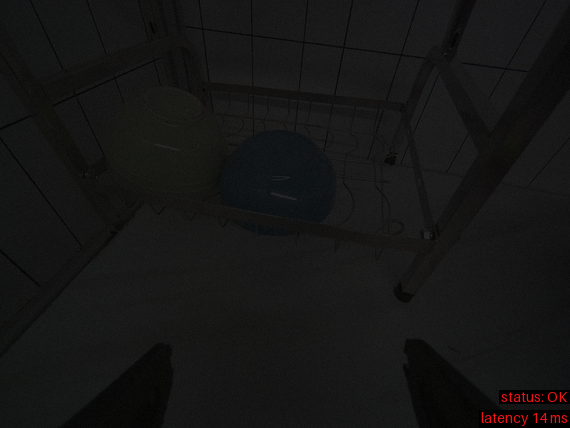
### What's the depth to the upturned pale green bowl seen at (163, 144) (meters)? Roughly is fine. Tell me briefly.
Maybe 0.18m.

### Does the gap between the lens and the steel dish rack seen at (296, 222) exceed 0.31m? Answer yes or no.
No.

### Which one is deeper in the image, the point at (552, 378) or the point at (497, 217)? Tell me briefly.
It would be the point at (497, 217).

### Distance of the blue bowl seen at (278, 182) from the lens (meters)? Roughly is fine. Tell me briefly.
That's 0.18m.

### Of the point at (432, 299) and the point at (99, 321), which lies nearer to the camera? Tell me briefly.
The point at (99, 321) is closest.

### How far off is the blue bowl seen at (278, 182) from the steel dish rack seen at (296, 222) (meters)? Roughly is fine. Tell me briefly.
Roughly 0.03m.

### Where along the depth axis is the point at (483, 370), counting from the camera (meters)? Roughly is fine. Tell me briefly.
That's 0.19m.

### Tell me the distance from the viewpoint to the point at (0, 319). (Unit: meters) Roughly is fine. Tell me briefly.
Close to 0.18m.

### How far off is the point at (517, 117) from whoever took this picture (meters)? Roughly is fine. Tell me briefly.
Approximately 0.11m.

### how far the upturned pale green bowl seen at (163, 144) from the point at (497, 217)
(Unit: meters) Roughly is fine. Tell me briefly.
I get 0.39m.

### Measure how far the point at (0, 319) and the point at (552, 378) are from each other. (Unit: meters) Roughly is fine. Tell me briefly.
Best guess: 0.43m.

